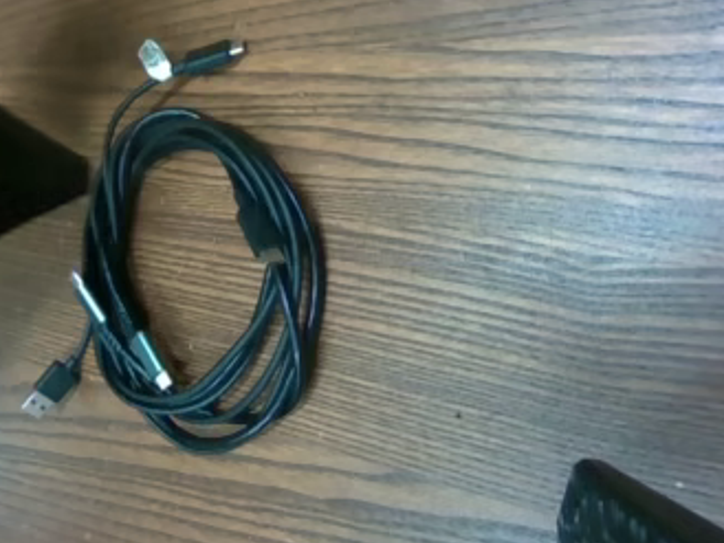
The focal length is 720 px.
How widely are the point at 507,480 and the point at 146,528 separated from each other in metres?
0.179

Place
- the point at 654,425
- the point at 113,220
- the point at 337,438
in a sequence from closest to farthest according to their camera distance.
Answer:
the point at 654,425, the point at 337,438, the point at 113,220

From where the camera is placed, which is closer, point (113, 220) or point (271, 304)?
point (271, 304)

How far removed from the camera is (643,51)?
24.2cm

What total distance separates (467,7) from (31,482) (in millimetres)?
326

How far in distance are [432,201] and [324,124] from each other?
0.055m

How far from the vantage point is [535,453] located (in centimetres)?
26.4

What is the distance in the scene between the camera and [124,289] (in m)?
0.328

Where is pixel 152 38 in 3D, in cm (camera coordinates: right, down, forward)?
(-10.0, -11.2, 32.6)

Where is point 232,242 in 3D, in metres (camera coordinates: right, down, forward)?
(-0.058, -0.013, 0.313)

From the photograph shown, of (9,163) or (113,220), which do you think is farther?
(113,220)

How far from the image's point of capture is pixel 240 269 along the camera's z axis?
31.1cm

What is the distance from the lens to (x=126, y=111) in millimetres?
335

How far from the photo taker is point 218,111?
0.312 meters

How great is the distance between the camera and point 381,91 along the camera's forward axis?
28.0cm

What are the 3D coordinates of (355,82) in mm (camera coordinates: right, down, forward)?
(-3, -75, 284)

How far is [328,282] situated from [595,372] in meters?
0.102

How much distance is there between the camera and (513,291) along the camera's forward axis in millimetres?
264

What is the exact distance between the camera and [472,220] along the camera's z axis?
0.269 meters

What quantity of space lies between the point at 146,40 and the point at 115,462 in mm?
209

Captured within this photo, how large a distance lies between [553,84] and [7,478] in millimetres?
348

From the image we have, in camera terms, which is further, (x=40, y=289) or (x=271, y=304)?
(x=40, y=289)

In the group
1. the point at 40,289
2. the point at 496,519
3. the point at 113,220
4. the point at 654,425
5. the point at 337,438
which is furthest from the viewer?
the point at 40,289
